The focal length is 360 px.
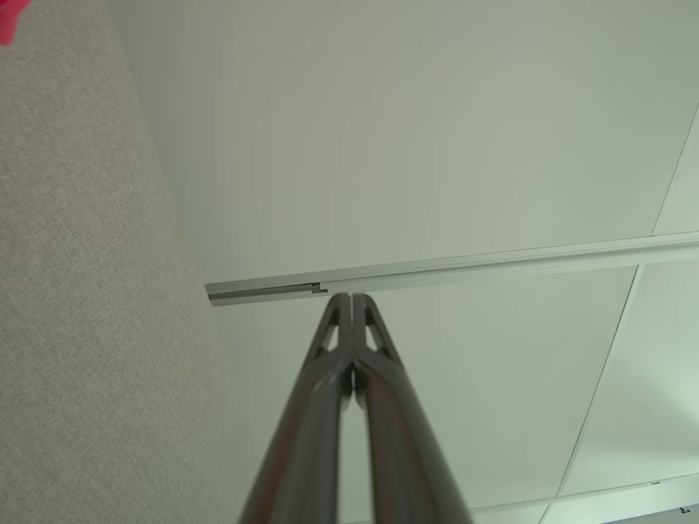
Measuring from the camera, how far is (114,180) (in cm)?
27.8

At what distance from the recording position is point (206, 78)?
0.580 m

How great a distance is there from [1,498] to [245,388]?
0.812m

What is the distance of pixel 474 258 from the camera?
30.47 inches

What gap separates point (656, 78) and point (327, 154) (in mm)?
603

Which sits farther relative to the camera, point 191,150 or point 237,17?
point 191,150

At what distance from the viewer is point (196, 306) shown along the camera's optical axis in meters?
0.408

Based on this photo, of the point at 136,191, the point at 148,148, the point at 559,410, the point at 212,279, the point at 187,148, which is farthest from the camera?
the point at 559,410

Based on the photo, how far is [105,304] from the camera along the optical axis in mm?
241

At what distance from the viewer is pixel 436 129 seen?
0.644 m

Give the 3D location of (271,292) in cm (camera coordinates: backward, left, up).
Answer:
(-80.6, 17.6, -6.9)

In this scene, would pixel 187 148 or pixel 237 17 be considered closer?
pixel 237 17

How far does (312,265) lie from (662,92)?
2.419ft

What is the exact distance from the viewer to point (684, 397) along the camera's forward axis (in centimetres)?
103.3

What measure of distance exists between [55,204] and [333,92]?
0.490 metres

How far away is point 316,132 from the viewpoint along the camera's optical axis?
0.636 m

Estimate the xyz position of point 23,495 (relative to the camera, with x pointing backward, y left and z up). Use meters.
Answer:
(-0.160, 0.157, -0.112)

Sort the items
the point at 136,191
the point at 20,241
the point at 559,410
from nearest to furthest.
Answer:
the point at 20,241
the point at 136,191
the point at 559,410

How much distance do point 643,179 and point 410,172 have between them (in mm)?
484

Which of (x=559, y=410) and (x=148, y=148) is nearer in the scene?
(x=148, y=148)

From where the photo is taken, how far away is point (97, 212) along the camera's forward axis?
249 mm

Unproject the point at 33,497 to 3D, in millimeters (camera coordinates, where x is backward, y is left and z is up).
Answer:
(-165, 156, -116)

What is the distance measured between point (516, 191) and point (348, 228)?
1.128ft
